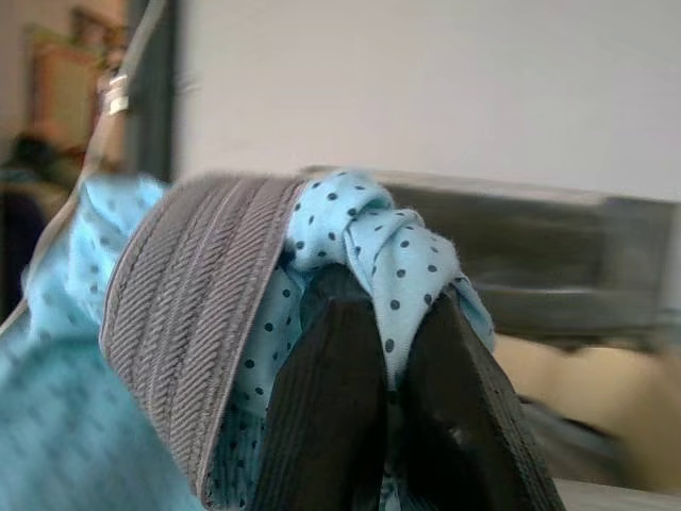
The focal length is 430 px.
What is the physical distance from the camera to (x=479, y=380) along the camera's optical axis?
6.1 centimetres

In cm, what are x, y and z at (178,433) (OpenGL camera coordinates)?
(-3.0, -3.4, -8.0)

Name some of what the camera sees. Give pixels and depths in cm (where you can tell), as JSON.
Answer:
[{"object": "blue cloth", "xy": [395, 256], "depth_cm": 7.7}, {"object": "grey ribbed band", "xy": [192, 310]}]

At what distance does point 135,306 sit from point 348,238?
4.7 cm

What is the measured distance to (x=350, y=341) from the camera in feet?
0.211

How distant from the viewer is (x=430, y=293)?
0.235ft

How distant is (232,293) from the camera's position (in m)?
0.088

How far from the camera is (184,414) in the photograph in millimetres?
81

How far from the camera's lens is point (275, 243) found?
9.2cm

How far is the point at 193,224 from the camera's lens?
91 mm

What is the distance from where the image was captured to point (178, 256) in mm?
89

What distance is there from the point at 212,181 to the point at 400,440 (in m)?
0.069

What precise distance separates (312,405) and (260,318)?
1.28 inches

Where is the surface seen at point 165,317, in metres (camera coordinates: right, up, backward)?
(-0.036, -0.014, -0.088)

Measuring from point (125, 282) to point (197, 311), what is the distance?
0.018m
